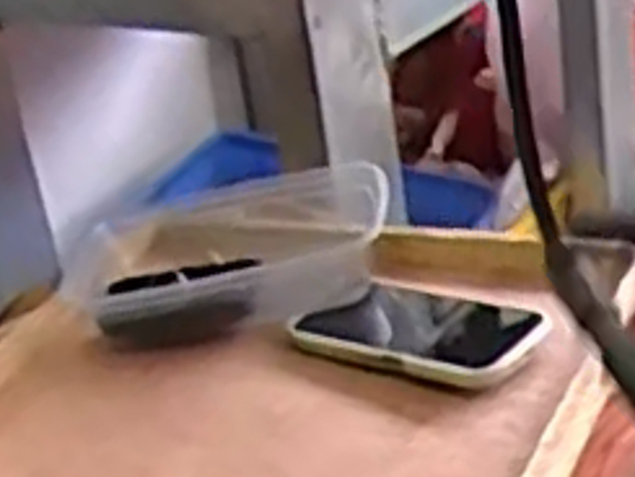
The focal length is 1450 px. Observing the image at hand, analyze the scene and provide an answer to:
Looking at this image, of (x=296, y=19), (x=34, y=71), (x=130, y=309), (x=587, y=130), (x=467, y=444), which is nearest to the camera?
(x=467, y=444)

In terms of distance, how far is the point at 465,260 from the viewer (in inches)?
41.05

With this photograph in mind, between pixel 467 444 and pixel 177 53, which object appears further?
pixel 177 53

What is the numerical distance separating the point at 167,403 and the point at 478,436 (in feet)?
0.65

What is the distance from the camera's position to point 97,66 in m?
1.38

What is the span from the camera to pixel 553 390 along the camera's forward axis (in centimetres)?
83.2

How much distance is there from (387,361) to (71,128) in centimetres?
67.6

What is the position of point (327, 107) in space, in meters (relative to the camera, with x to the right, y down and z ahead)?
(0.008, -0.103, 1.150)

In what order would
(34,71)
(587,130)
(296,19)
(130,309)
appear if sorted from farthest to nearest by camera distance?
(587,130), (34,71), (296,19), (130,309)

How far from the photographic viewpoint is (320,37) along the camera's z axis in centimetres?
108.9

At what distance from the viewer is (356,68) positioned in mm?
1137

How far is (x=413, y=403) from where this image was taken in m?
0.88

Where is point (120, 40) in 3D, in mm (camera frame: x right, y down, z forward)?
(-178, -181, 1352)

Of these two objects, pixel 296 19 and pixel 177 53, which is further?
pixel 177 53

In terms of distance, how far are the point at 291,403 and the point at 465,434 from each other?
0.406 feet

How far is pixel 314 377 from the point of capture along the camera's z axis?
92.7cm

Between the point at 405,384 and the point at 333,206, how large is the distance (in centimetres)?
21.6

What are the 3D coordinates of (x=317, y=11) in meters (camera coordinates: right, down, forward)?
(0.000, -0.168, 1.079)

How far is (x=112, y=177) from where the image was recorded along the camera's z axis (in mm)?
1620

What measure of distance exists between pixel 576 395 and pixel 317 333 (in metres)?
0.19

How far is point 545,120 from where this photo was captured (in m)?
1.58

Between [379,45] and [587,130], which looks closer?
[379,45]

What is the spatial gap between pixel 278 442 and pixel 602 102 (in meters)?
0.84
